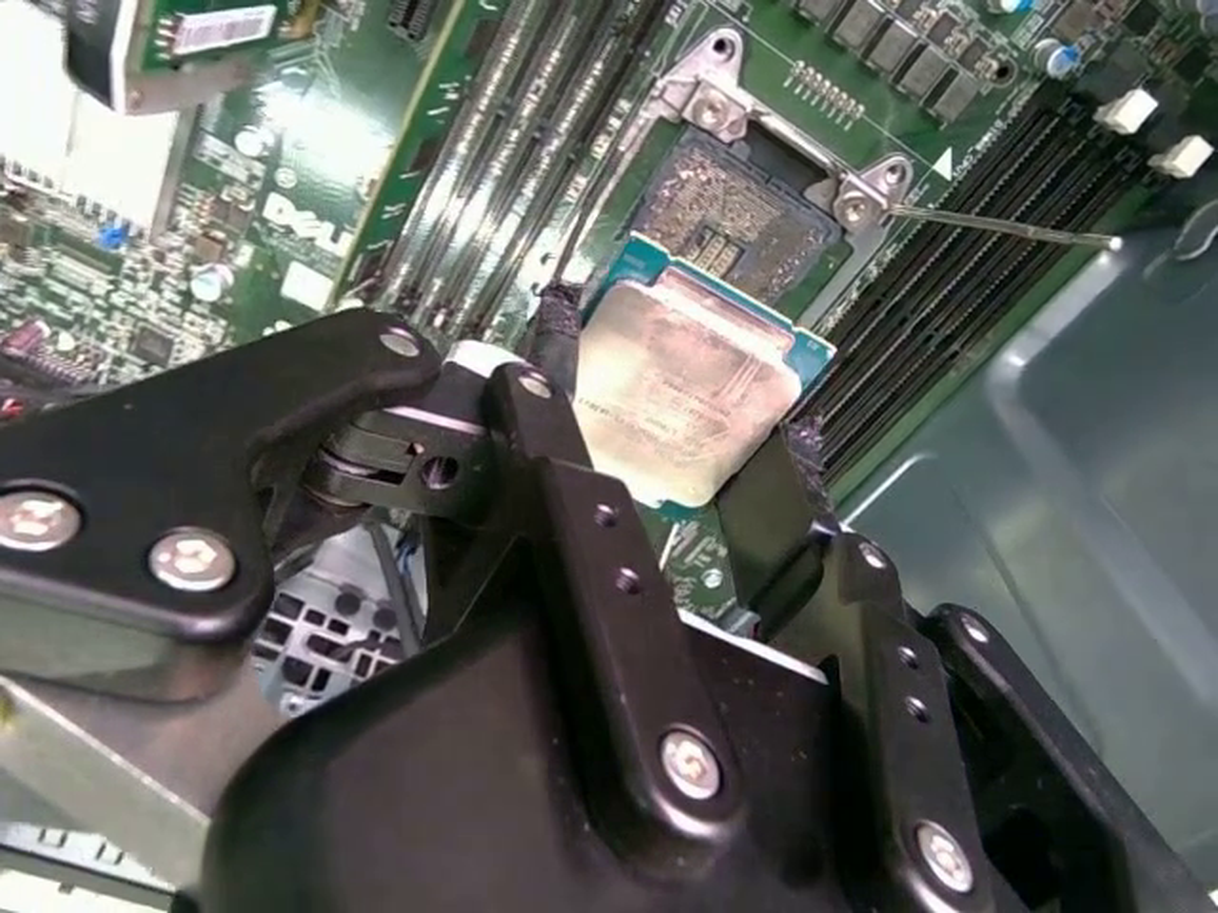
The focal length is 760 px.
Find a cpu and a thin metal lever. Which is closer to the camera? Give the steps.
Cpu: pixel (695, 381), depth ≈ 14.1 cm
Thin metal lever: pixel (1007, 225), depth ≈ 20.0 cm
Depths: 14.1 < 20.0
Answer: cpu
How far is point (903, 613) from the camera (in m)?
0.11
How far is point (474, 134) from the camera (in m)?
0.19
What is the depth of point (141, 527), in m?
0.06
